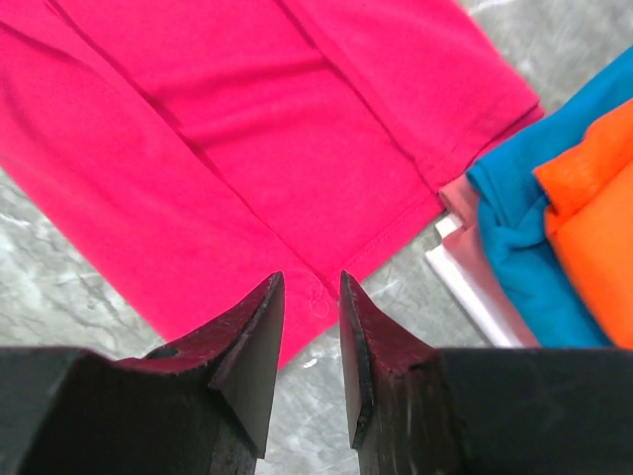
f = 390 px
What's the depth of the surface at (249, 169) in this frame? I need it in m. About 0.224m.
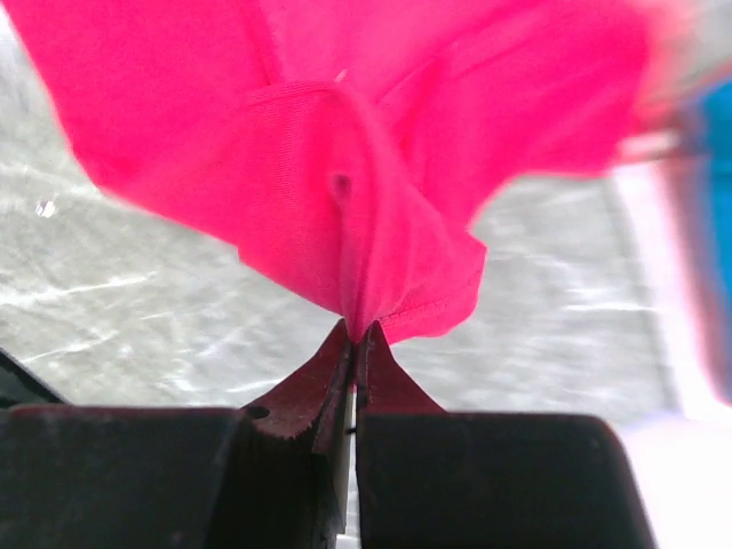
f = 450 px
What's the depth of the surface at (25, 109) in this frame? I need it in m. About 0.201m.
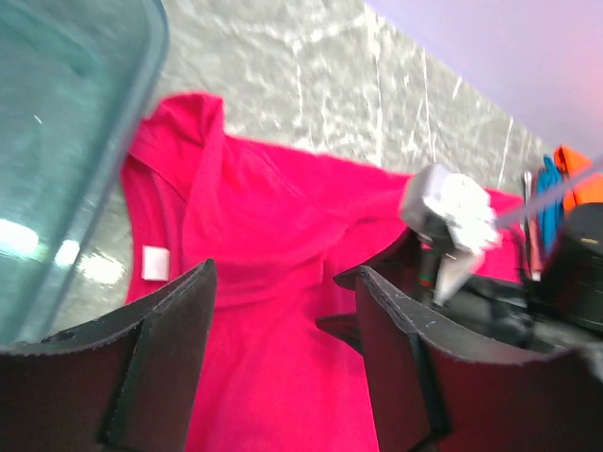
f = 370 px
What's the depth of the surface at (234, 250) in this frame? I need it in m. About 0.338m.
